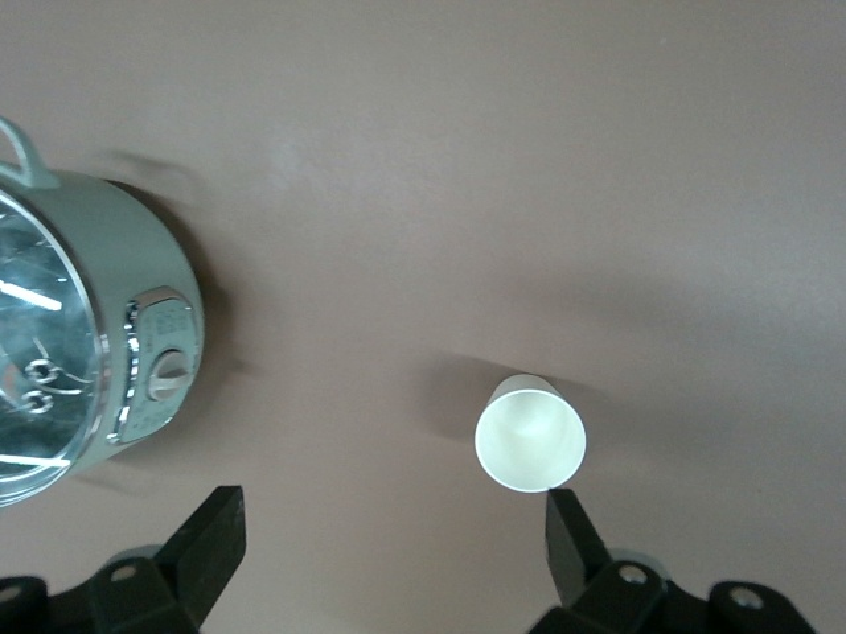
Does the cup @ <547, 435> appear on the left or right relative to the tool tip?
Right, I think.
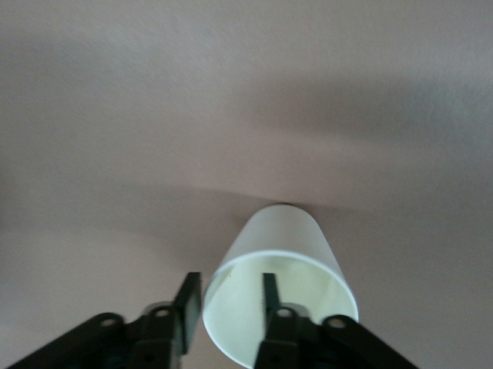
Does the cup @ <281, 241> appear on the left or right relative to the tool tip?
Right, I think.
